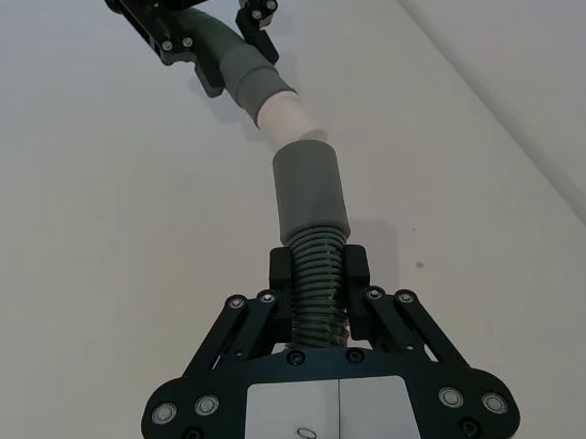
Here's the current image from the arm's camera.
Seen from the camera, of point (290,124) and point (257,411) the further one is point (290,124).
Seen from the camera, of point (209,40) and point (529,67) the further one is point (529,67).
Seen from the camera, of point (315,362) and point (0,333) the further one is point (0,333).
The estimated depth of point (160,347) from the camera is 24.0 cm.
The estimated distance from point (209,40) to point (0,333) is 20.0 cm.
